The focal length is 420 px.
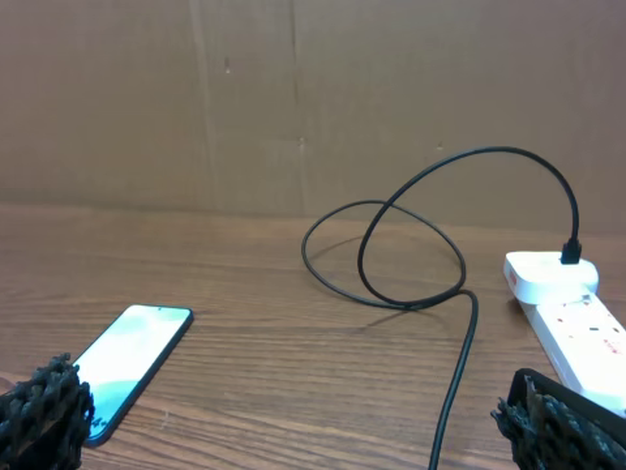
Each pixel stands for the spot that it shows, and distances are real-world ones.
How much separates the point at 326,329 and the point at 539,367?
7.13 inches

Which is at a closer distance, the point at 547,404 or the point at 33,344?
the point at 547,404

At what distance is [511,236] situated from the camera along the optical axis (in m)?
0.56

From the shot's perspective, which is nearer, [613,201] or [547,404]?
[547,404]

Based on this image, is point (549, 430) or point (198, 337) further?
point (198, 337)

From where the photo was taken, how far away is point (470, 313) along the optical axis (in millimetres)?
416

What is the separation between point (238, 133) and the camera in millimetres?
625

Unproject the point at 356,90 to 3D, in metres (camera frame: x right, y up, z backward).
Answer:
(0.057, 0.191, -0.560)

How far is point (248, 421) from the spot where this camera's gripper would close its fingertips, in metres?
0.24

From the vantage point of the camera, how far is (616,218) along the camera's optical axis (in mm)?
549

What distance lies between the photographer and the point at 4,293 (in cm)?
49.2

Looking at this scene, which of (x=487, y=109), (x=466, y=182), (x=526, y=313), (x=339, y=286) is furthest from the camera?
(x=466, y=182)

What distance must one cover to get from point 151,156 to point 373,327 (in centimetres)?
47.5

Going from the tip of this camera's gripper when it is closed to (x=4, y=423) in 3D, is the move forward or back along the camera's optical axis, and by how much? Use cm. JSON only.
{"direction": "back", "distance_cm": 2.8}

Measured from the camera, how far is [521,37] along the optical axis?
49.1cm

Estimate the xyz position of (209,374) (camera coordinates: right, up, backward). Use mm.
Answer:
(-88, -117, -356)

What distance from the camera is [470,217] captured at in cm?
59.6

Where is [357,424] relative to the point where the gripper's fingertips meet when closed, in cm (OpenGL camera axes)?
(3.4, -10.2, -21.0)

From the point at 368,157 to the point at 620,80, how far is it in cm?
30.2

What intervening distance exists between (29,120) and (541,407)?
2.848 ft

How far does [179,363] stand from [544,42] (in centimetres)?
52.3

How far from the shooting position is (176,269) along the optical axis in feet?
1.71

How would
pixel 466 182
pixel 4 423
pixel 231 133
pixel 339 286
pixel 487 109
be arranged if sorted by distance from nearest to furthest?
pixel 4 423 → pixel 339 286 → pixel 487 109 → pixel 466 182 → pixel 231 133

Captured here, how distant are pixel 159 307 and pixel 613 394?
1.283 ft

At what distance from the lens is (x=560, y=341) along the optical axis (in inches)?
13.09

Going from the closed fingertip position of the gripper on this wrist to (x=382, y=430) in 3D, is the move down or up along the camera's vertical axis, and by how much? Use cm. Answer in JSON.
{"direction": "down", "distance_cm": 10.3}

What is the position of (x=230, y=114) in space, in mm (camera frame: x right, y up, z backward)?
(-121, 176, -614)
